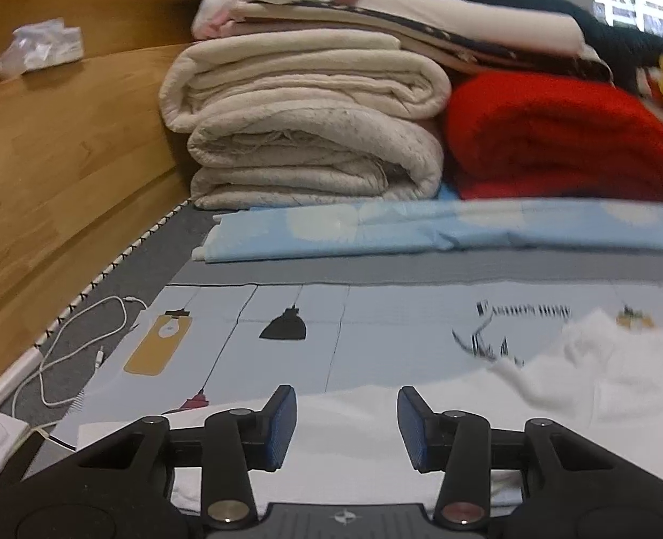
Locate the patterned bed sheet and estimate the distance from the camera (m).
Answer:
(369, 327), 0.478 m

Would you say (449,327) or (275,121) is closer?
(449,327)

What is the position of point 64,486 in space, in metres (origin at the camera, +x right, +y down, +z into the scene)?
(-0.052, 0.040, 0.055)

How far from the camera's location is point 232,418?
96 mm

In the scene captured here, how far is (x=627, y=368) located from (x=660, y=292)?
8.13 inches

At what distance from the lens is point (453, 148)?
747 mm

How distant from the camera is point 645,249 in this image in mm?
544

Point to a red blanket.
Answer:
(562,139)

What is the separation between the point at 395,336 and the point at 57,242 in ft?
1.88

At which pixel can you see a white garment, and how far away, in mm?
(626, 369), 343 mm

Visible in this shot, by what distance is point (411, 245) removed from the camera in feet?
2.05

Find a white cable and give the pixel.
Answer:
[75,348]

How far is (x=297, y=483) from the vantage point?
0.30 meters

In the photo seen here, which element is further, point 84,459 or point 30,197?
point 30,197

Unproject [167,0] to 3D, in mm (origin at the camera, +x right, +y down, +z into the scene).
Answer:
(-452, -746, 844)

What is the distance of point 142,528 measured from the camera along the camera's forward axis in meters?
0.05

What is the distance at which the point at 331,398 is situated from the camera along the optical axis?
38.7cm

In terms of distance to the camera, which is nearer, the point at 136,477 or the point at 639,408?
the point at 136,477

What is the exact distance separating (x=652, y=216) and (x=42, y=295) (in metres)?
1.14

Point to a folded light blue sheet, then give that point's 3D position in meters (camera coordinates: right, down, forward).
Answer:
(466, 236), at (0.214, -0.056, 0.612)

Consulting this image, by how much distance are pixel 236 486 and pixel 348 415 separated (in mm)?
317

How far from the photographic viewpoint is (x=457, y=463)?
0.241ft
